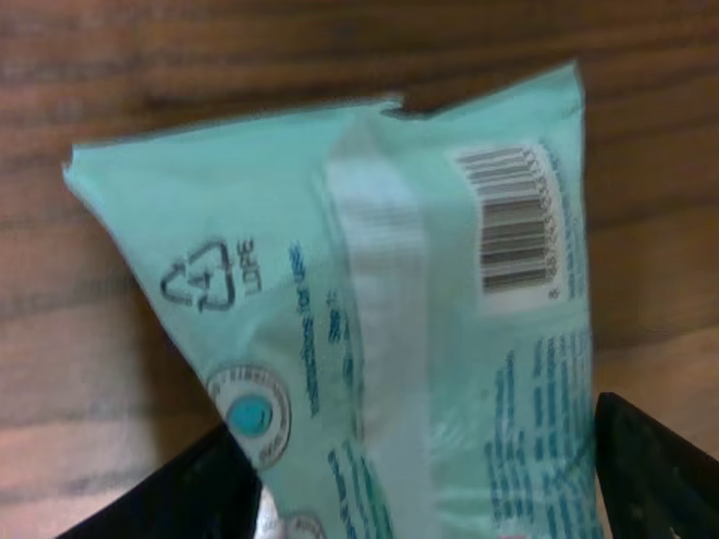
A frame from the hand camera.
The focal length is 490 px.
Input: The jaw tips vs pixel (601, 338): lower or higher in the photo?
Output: Lower.
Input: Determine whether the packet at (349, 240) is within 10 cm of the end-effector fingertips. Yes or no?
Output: Yes.
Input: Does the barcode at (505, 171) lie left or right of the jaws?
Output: Right.
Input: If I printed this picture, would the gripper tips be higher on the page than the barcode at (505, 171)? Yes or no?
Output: No.
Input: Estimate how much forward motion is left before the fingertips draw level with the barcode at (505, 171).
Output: 0.8 cm.
